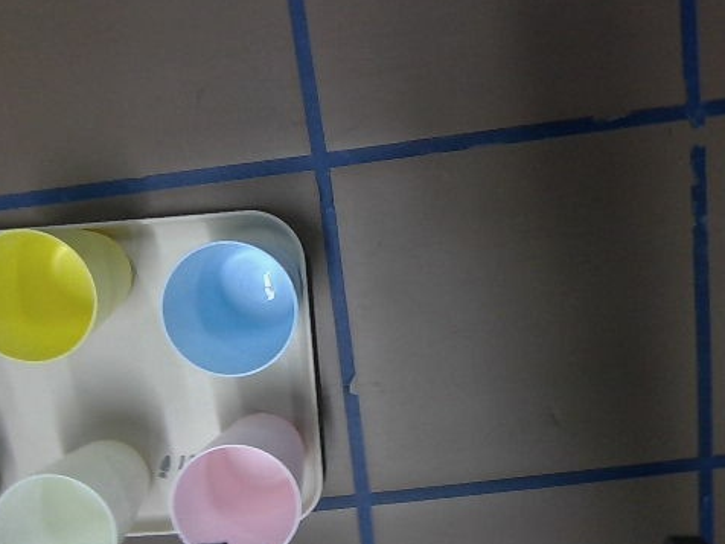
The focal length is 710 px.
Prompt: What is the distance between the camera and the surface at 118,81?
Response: Roughly 47.0 centimeters

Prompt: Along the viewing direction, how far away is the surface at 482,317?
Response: Roughly 47.5 centimeters

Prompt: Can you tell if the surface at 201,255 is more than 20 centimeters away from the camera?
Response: Yes

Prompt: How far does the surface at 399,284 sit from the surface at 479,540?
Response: Roughly 19.5 centimeters

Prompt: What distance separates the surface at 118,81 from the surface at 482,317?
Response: Roughly 28.5 centimeters

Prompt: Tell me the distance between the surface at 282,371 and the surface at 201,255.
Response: Roughly 10.4 centimeters

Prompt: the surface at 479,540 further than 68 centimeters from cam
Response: No

